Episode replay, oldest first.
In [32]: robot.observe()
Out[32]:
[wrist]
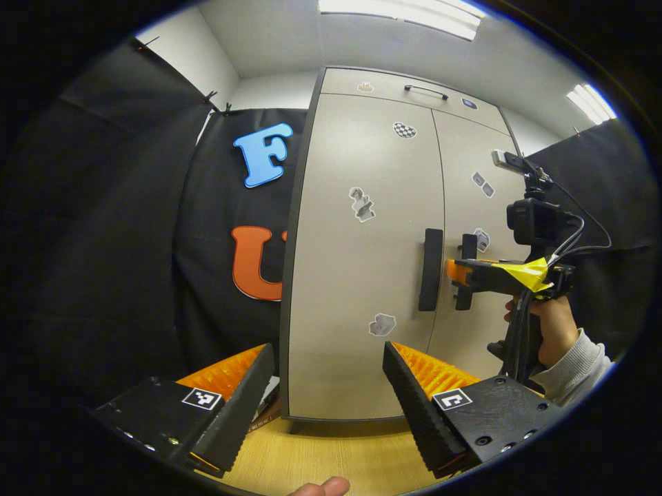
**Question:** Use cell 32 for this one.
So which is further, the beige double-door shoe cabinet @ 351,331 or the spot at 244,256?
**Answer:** spot at 244,256

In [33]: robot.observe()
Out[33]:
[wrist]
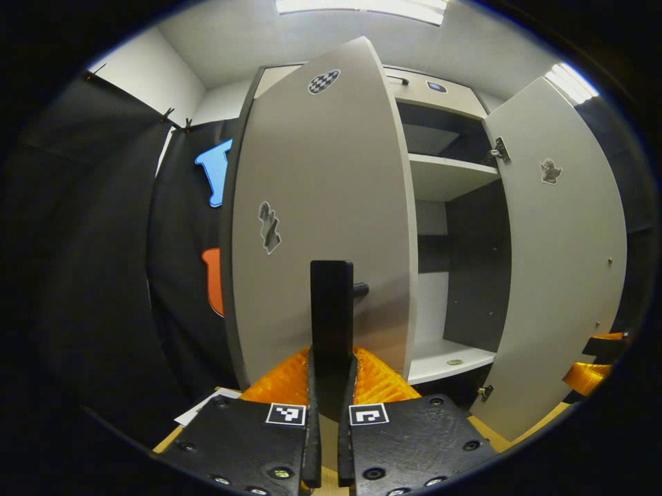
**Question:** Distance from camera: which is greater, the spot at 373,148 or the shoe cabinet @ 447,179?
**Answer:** shoe cabinet @ 447,179

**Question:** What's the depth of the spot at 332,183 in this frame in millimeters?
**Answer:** 153

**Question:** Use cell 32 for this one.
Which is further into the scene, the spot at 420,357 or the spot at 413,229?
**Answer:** spot at 413,229

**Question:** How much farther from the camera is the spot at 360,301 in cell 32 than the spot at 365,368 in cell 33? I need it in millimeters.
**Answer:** 240

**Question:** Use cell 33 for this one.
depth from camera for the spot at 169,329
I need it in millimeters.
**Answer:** 605

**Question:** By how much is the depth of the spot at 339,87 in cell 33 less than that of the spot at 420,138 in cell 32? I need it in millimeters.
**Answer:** 201

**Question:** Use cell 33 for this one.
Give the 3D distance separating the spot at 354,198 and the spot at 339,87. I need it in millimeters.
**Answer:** 132

